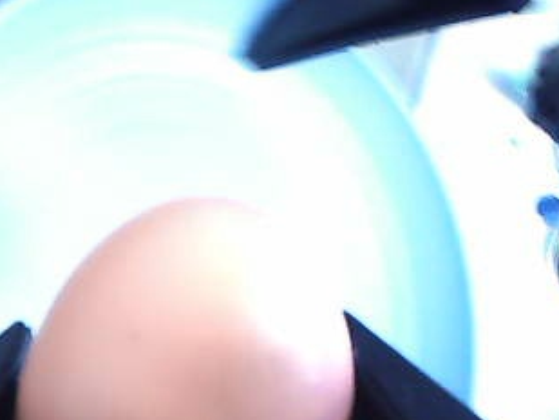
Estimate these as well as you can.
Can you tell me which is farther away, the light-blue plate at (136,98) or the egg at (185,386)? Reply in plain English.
Of the light-blue plate at (136,98) and the egg at (185,386), the one farther from the camera is the light-blue plate.
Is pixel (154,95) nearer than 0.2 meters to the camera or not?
No.
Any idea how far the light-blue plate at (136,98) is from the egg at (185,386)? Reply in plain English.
The 3D distance between the light-blue plate at (136,98) and the egg at (185,386) comes to 0.176 meters.
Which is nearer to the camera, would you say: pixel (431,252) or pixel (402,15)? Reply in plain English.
Between pixel (431,252) and pixel (402,15), the lens is nearest to pixel (402,15).
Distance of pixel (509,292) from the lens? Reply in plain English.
Pixel (509,292) lies at roughly 0.423 meters from the camera.
